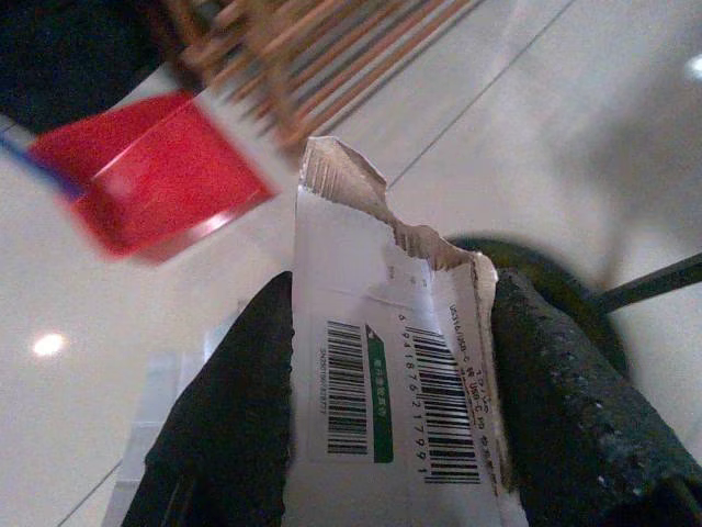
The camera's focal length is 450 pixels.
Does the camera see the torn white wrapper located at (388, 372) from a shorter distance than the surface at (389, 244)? yes
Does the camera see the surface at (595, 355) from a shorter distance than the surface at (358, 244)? yes
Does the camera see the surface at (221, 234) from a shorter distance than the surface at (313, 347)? no
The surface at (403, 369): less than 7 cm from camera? no
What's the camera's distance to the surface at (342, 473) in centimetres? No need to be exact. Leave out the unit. 7
